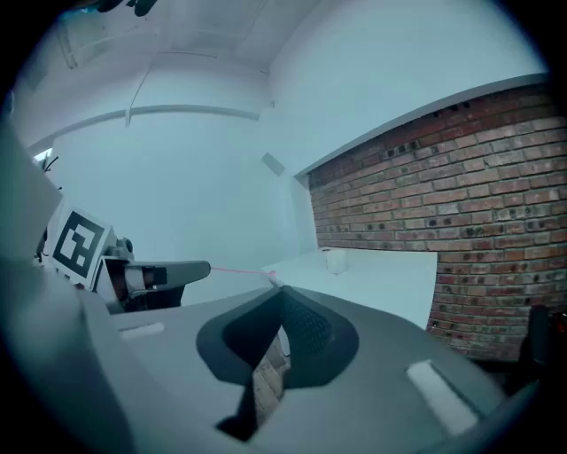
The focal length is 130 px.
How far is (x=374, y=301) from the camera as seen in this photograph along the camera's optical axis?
1.016 ft

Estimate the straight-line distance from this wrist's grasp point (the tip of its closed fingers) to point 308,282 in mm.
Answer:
480

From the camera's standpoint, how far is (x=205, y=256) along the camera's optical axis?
87.7cm

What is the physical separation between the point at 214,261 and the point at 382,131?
1338 mm

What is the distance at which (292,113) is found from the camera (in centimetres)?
95.9

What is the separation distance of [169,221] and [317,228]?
3.855 feet

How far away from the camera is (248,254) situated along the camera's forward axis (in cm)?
102.6

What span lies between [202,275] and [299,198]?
1.064 meters

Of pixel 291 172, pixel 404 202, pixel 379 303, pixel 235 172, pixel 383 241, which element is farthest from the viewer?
pixel 291 172

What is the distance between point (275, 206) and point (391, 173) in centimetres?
88.9

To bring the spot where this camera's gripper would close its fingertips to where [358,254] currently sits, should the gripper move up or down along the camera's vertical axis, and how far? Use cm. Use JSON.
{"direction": "down", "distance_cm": 12.8}

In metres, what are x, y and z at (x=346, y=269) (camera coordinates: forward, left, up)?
(0.589, -0.299, -0.210)

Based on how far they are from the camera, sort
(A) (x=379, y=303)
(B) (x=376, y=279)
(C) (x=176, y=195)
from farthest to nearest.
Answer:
(C) (x=176, y=195) → (B) (x=376, y=279) → (A) (x=379, y=303)

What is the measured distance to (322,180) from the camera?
105.5cm

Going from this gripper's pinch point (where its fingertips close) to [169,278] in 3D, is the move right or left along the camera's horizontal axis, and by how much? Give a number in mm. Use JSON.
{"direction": "left", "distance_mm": 124}

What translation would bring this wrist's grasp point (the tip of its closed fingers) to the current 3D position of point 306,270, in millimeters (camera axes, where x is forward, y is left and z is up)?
(575, -127, -184)

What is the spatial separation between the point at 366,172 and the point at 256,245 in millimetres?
948

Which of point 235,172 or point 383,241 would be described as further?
point 235,172

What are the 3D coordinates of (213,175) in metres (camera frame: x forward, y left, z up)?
(0.935, 0.554, 0.389)

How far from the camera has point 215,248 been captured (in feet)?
3.000

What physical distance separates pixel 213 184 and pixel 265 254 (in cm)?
68.7

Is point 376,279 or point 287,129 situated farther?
point 287,129

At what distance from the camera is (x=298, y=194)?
114.6 cm

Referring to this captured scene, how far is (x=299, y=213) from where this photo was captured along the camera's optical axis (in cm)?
113.7

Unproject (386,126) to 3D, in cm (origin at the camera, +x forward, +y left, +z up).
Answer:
(48.0, -51.3, 49.5)

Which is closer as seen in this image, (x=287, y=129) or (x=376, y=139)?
(x=376, y=139)

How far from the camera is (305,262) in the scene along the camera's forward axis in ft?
2.623
